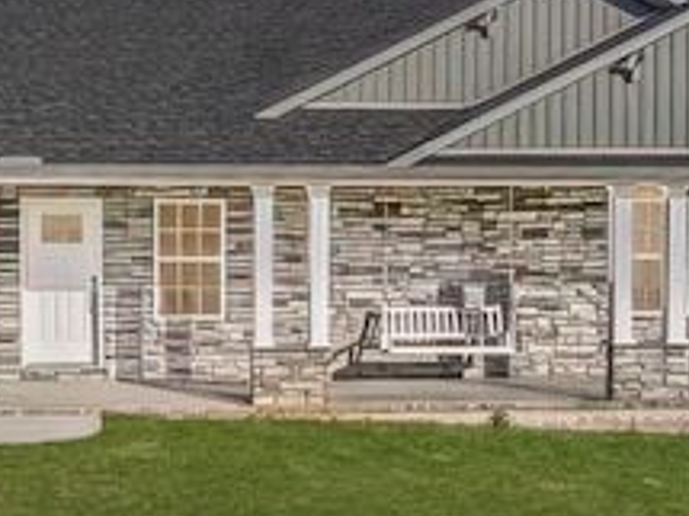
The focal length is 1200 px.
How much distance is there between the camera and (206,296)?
51.9ft

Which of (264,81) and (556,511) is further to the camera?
(264,81)

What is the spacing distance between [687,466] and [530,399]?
7.64 ft

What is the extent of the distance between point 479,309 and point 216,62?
5.11 m

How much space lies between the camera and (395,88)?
1619 centimetres

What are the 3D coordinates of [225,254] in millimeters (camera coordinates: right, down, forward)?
(-1582, -42, 15823)

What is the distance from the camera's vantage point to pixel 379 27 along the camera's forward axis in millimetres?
18698

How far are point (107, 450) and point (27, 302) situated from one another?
175 inches

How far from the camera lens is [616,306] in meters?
14.5

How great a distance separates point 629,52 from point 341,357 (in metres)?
5.20

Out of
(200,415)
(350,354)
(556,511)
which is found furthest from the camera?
(350,354)

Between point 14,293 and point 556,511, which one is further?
point 14,293

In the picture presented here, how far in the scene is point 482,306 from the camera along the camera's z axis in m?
16.3

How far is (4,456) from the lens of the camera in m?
11.1

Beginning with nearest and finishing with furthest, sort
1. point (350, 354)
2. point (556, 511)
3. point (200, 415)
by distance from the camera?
point (556, 511)
point (200, 415)
point (350, 354)

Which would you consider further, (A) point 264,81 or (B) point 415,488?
(A) point 264,81

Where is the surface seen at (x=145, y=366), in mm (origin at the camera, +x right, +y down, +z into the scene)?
(-2626, 1441, 15648)

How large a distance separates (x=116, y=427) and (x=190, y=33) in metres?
7.54

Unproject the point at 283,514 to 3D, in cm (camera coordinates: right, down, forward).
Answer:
(-49, 198, 935)

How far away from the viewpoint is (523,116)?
14.7m

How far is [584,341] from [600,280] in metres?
0.85

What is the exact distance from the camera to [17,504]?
9199 millimetres

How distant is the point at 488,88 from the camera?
16587mm
